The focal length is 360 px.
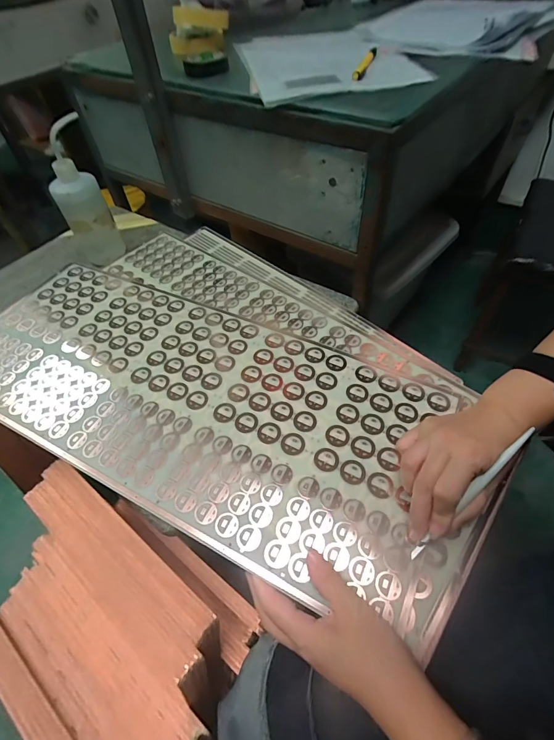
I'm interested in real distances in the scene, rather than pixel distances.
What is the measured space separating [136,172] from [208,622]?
745mm

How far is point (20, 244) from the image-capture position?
1.28m

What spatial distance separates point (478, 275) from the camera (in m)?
1.36

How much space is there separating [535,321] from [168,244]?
2.744 ft

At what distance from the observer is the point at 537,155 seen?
1.17 m

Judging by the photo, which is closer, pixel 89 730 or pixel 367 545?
pixel 367 545

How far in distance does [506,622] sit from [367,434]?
19.5 cm

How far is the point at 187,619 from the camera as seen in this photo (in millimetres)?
339

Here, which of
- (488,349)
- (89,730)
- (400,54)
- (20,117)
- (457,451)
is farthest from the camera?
(20,117)

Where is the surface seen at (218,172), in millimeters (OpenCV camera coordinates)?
(-90, -307, 562)

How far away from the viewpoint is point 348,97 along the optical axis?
0.42 meters

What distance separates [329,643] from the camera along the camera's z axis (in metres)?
0.26

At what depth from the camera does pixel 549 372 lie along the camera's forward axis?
330 millimetres

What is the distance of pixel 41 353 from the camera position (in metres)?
0.48

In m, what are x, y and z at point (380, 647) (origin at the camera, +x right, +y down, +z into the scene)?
(0.074, 0.196, 0.257)

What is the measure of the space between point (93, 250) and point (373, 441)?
0.56 meters

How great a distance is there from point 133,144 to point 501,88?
62.2 centimetres

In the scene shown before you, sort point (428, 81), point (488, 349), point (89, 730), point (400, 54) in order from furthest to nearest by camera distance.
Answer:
point (488, 349) → point (400, 54) → point (428, 81) → point (89, 730)

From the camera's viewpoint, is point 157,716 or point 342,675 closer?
point 342,675

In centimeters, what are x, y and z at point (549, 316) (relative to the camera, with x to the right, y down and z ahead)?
(62.1, -12.2, 82.6)

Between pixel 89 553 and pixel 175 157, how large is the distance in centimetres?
57.2

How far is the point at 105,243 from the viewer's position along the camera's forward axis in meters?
0.62

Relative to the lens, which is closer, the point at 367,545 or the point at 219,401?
the point at 367,545
